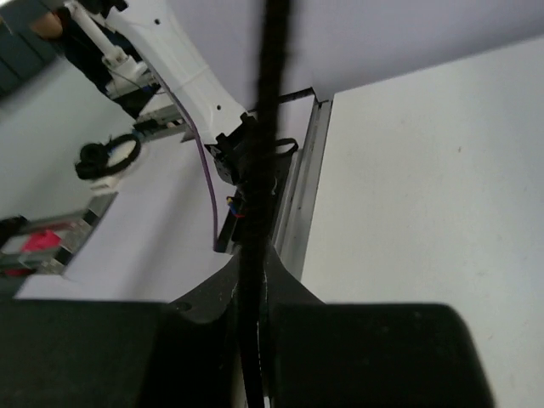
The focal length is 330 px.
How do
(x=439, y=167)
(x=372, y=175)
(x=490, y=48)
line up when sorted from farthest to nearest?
(x=490, y=48), (x=372, y=175), (x=439, y=167)

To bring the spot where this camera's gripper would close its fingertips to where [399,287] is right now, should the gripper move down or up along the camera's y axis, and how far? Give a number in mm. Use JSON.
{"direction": "down", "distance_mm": 71}

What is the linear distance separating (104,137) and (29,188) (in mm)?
681

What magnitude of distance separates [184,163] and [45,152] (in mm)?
1926

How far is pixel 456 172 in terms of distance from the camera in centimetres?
44.2

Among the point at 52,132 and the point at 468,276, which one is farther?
the point at 52,132

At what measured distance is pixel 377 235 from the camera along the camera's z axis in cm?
43.0

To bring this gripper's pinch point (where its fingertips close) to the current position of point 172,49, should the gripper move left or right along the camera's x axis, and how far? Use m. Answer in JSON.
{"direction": "left", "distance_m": 0.114}

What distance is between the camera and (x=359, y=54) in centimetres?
67.3

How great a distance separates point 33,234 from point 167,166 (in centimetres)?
37.5

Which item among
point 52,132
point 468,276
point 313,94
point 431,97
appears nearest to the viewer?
point 468,276

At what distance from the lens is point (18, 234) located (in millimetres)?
866

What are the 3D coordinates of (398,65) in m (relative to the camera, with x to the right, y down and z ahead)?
(0.256, -0.293, 0.672)

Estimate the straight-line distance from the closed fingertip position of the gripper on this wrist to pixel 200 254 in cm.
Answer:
42.3

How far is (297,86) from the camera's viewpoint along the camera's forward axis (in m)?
0.76

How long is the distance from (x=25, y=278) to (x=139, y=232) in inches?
12.81

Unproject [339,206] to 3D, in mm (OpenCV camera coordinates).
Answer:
(99, -4, 492)

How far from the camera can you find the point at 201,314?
0.217 feet

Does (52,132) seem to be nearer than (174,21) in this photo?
No

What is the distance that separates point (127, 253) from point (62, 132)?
6.977ft

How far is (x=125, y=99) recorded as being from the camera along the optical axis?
1.45 meters

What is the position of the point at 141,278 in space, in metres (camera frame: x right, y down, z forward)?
(-0.228, 0.121, 0.579)

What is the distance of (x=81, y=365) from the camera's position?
0.03 meters

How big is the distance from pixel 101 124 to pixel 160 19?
250.3cm

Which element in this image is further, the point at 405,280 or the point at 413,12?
the point at 413,12

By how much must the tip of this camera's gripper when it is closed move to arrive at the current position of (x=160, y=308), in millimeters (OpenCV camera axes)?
(-5, -6, -115)

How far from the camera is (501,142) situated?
1.457 ft
